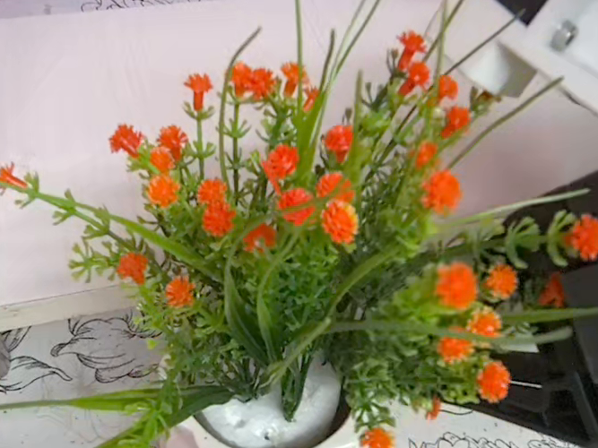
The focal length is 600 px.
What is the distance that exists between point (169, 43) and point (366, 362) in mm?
258

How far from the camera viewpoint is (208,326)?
0.560ft

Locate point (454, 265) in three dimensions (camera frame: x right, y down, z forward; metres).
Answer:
(0.036, 0.010, 0.145)

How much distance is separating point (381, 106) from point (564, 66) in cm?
5.7

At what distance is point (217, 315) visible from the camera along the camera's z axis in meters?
0.170

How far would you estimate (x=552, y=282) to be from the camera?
168 millimetres

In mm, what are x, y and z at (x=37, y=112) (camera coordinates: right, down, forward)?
(-138, -52, 323)

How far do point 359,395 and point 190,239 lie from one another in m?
0.069

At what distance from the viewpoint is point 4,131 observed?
0.311 meters

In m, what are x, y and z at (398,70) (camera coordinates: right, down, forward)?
(0.026, -0.037, 0.174)

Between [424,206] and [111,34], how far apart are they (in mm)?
277

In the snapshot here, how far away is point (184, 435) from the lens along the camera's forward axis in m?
0.207

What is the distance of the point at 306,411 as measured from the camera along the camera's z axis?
0.712ft

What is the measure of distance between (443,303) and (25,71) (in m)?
0.288

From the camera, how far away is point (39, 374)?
293 millimetres

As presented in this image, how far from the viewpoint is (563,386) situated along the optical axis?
170mm

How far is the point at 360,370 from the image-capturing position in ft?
0.586

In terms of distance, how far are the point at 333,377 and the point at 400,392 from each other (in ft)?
0.175
